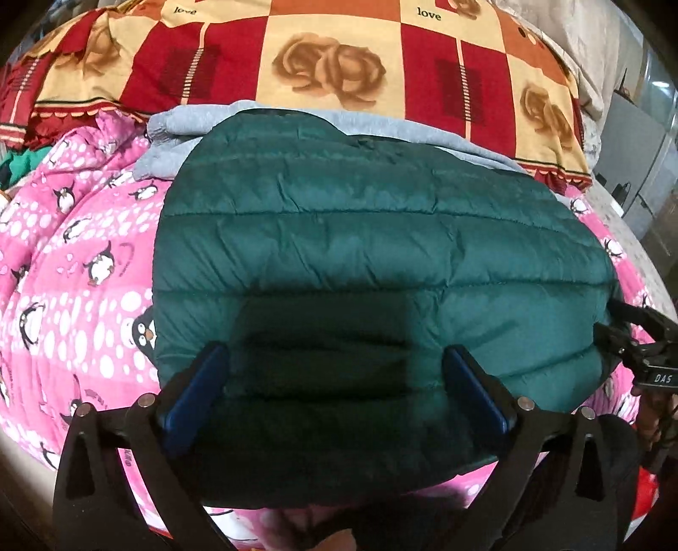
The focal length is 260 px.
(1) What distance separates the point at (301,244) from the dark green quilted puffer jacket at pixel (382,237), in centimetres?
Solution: 3.5 cm
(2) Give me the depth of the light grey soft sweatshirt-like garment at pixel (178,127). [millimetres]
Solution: 303 mm
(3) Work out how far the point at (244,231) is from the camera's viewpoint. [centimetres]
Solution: 10.9 cm
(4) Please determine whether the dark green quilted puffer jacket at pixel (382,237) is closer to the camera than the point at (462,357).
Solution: no
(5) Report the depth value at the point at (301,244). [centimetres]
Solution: 10.8 cm
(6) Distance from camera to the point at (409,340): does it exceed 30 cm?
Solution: no
